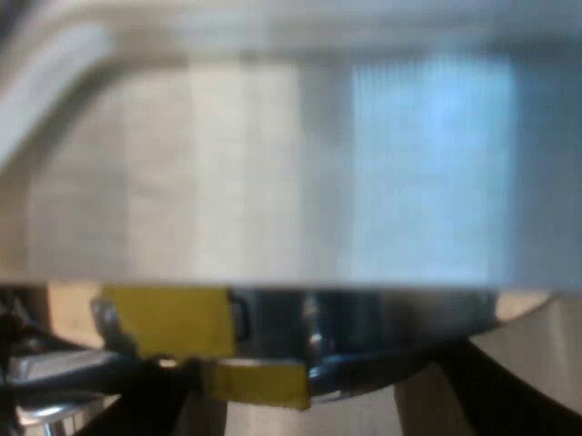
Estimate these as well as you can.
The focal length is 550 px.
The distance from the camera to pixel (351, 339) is eleven centimetres.
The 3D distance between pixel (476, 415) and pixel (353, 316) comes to three centimetres.
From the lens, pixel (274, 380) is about twelve centimetres away.
